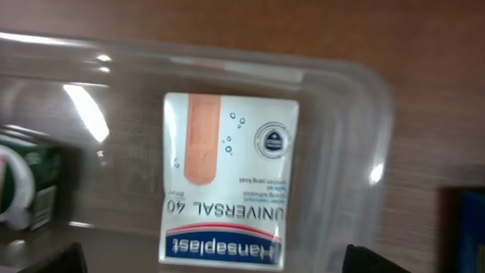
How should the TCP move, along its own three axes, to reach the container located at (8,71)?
169 millimeters left, 35 millimeters up, 158 millimeters forward
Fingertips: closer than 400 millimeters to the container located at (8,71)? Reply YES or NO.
YES
